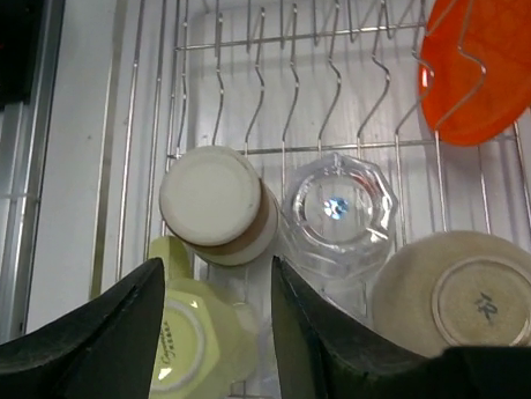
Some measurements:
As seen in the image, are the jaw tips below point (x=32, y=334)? No.
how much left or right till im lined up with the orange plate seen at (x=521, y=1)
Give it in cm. 18.4 cm right.
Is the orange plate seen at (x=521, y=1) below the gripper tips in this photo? No.
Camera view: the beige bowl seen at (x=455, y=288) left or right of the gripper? Right.
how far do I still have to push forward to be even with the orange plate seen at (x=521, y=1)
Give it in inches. 7.9 in.
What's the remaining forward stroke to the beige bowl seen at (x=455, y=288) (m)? 0.055 m.
